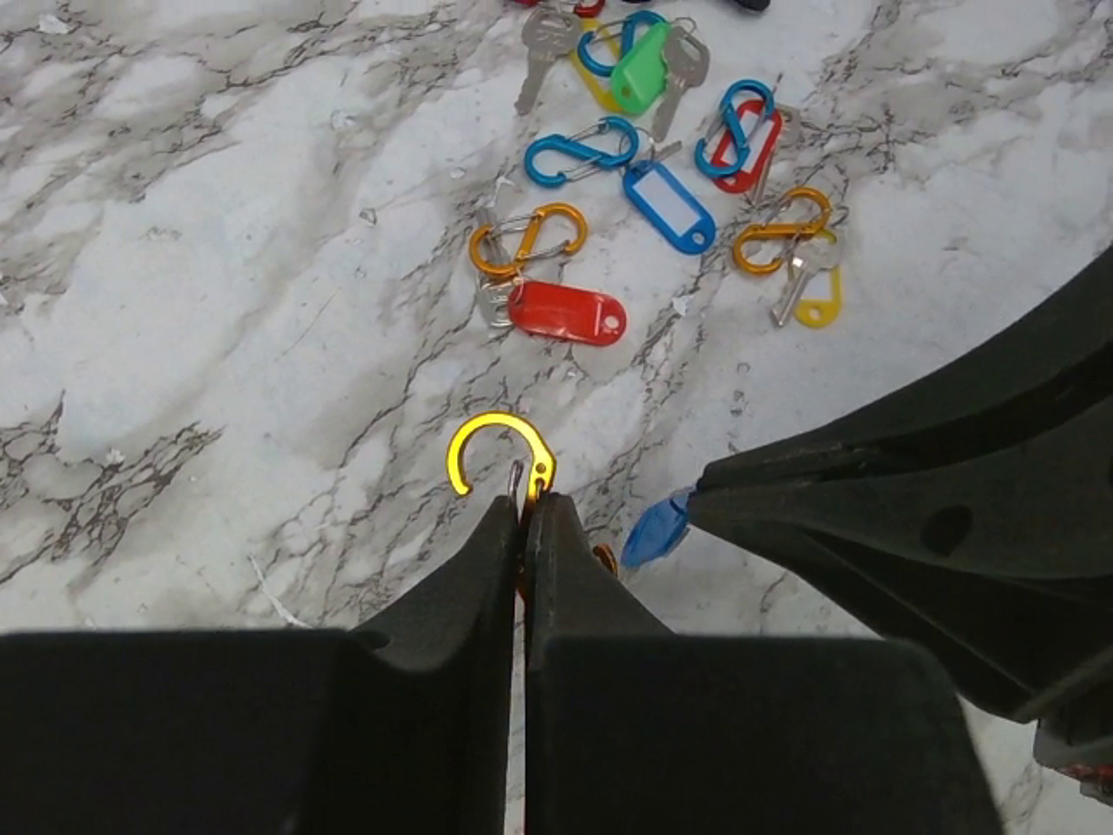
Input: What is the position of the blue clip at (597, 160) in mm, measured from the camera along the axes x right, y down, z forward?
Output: (15, -113, 290)
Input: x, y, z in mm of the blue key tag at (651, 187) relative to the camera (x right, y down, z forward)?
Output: (38, -103, 292)
